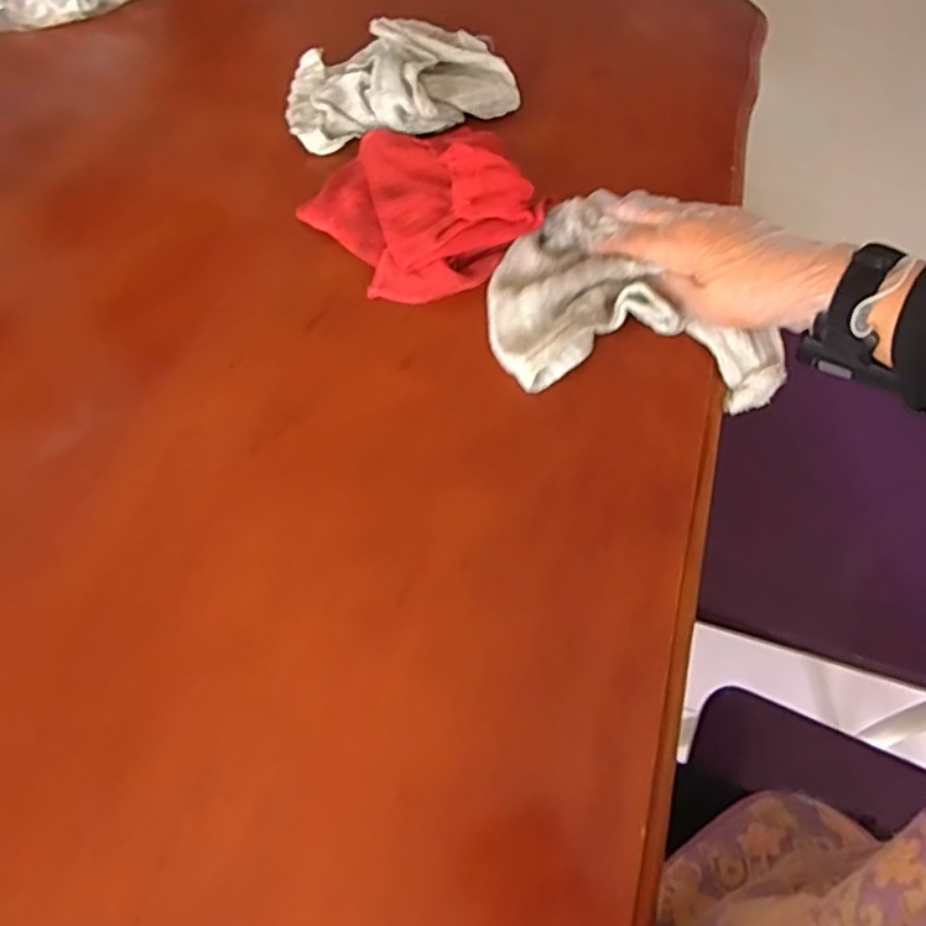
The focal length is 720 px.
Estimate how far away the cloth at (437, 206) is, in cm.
50.6
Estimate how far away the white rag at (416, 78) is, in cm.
57.8
